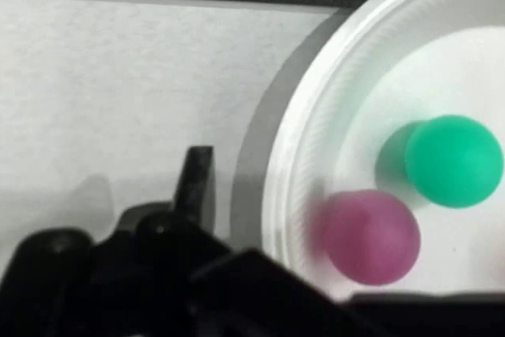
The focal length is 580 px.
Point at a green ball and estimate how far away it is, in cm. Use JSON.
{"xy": [454, 161], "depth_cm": 23.7}
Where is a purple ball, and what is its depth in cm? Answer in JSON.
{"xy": [370, 233], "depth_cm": 22.7}
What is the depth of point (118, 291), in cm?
11.3
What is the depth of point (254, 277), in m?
0.09
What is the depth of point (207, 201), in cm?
14.0
